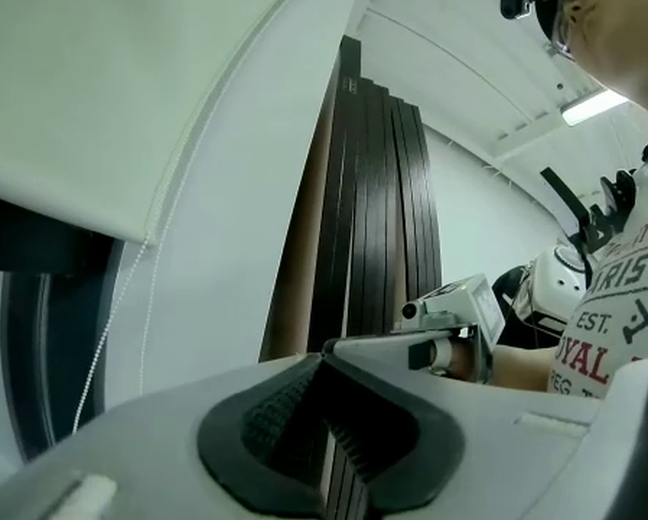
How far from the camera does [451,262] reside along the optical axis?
183.4 centimetres

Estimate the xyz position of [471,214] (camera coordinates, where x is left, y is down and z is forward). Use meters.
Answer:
(-1.497, -0.452, 1.958)

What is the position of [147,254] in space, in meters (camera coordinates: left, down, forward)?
(0.255, -0.006, 0.263)

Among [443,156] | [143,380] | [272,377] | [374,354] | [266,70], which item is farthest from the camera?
[443,156]

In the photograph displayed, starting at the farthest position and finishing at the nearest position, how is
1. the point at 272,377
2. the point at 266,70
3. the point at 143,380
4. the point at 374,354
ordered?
the point at 266,70, the point at 143,380, the point at 374,354, the point at 272,377

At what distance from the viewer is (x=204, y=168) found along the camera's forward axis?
300 mm

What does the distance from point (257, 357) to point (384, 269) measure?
28.0 centimetres

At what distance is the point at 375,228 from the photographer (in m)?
0.426

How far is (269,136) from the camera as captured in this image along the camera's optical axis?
1.084ft

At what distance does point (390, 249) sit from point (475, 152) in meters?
2.342

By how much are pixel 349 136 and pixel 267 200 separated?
0.196 m

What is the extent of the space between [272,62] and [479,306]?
53.6 centimetres

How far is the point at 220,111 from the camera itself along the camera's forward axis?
12.22 inches

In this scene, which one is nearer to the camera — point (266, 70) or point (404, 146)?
point (266, 70)

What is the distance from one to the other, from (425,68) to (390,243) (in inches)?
77.31

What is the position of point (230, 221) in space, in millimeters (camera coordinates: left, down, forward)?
(140, -57, 307)

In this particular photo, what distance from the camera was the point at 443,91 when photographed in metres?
1.531

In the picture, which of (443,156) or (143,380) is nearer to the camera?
(143,380)

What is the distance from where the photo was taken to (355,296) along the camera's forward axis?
0.397m

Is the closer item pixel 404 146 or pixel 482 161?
pixel 404 146

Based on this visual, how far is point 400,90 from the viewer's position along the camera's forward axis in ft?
5.479

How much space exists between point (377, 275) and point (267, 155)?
294 millimetres

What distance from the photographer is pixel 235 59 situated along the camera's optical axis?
29.8 cm
